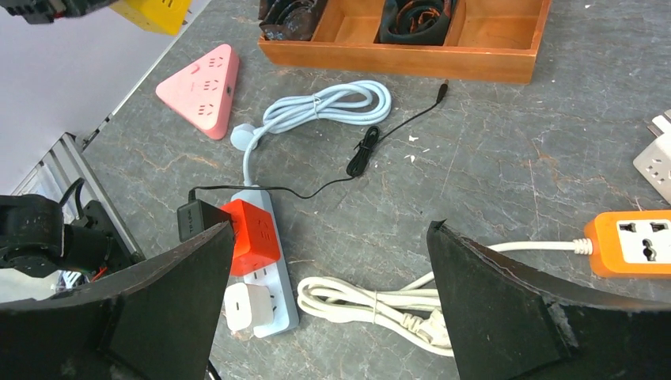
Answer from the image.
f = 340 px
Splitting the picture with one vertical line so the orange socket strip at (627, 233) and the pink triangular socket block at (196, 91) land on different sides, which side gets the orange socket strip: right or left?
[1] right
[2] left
[1]
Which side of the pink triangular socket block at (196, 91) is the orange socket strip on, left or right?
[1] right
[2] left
[1]
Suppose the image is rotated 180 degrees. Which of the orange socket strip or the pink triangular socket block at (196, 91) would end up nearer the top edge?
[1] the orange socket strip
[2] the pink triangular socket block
[1]
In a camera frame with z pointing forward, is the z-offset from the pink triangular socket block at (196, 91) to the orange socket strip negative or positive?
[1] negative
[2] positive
[1]
